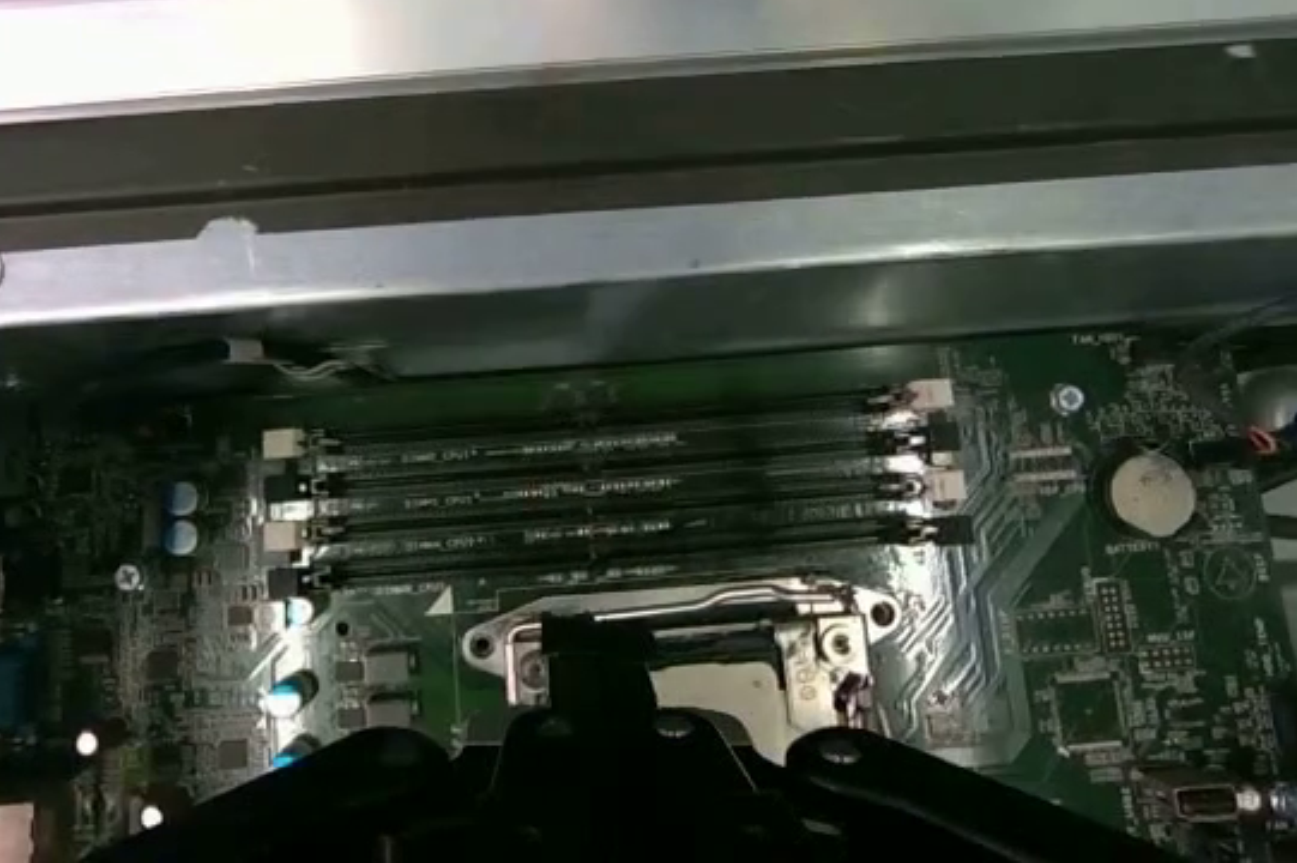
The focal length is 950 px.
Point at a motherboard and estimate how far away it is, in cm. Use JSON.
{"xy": [976, 552], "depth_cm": 22.8}
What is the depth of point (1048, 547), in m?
0.228
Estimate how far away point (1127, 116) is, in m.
0.088
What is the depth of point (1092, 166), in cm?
8.8
